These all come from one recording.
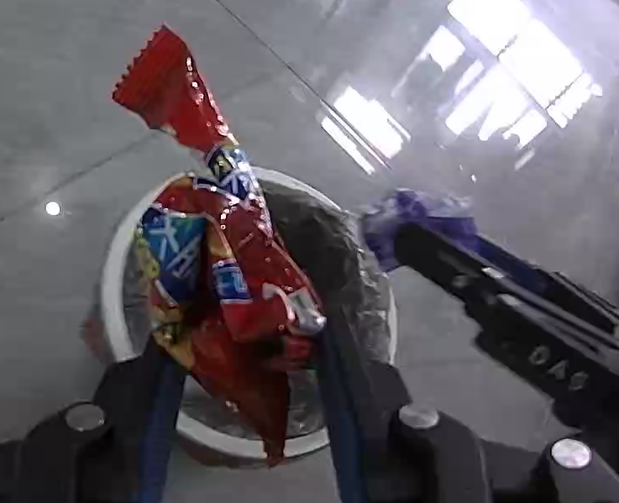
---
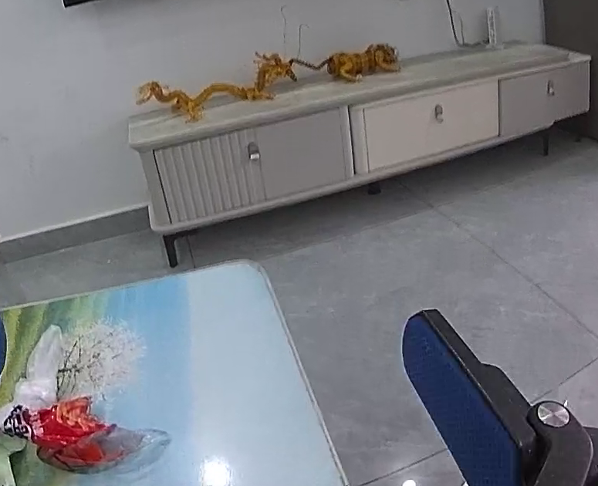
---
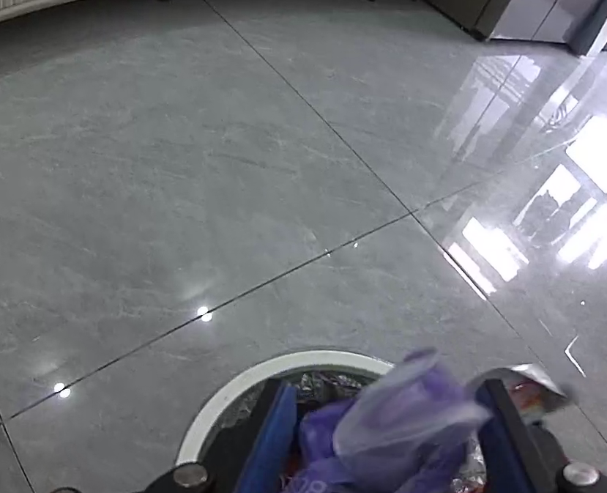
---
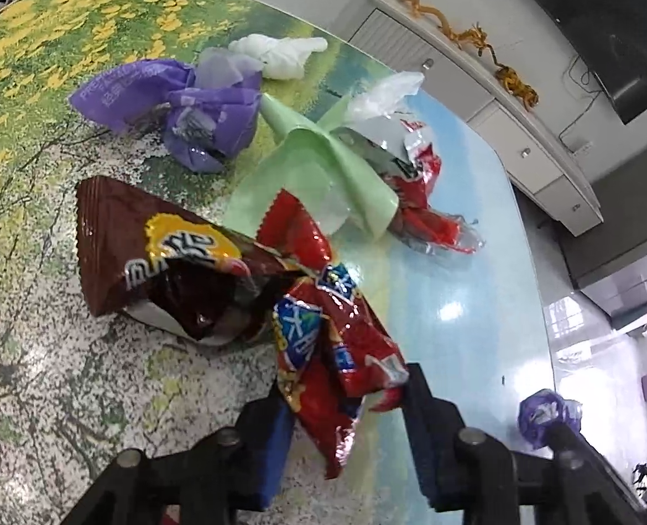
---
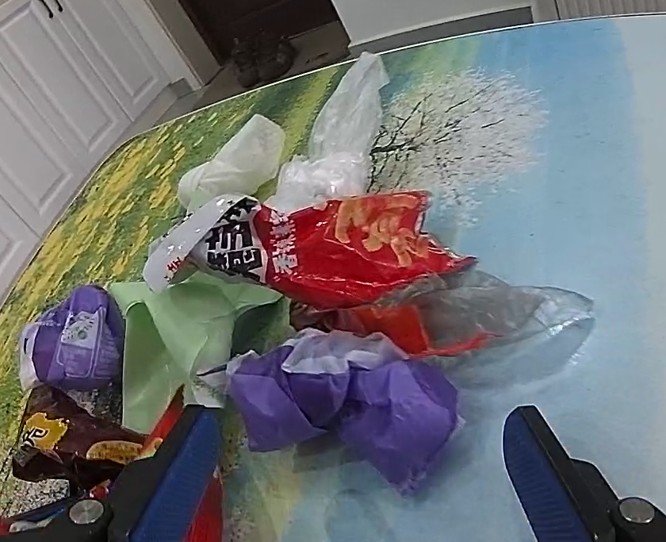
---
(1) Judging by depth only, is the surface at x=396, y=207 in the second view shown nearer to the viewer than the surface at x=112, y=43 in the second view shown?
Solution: no
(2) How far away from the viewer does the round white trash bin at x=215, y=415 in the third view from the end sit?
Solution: ~30.8 cm
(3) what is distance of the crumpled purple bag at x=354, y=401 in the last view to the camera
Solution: ~13.0 cm
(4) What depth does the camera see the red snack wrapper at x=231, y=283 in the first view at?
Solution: ~11.0 cm
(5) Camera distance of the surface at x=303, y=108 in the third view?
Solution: ~100.2 cm
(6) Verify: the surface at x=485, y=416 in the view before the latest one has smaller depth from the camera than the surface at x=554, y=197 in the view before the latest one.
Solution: yes
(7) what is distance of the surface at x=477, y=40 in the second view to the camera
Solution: ~175.0 cm
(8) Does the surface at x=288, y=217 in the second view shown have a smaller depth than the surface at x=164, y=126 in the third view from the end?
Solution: no
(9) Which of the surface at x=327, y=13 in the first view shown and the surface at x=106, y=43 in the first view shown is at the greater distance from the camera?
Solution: the surface at x=327, y=13 in the first view shown
